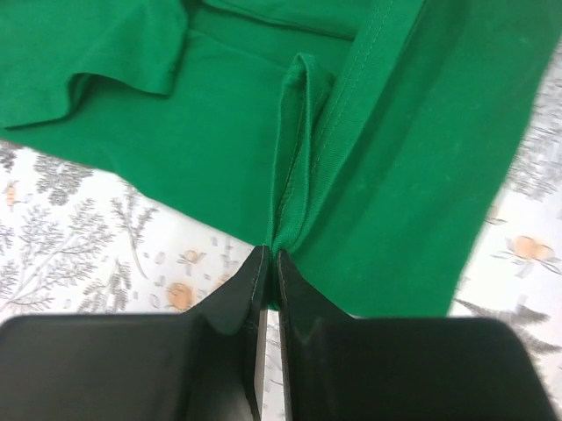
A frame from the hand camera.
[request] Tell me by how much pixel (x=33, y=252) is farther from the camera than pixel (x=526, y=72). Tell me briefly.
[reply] Pixel (x=33, y=252) sits deeper in the scene than pixel (x=526, y=72), by 64mm.
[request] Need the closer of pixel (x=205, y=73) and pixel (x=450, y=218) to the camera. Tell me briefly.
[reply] Depth-wise, of pixel (x=205, y=73) and pixel (x=450, y=218), the nearer is pixel (x=450, y=218).
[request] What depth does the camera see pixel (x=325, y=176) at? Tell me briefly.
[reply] Pixel (x=325, y=176) sits 161mm from the camera.
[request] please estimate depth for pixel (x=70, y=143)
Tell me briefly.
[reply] Pixel (x=70, y=143) sits 257mm from the camera.
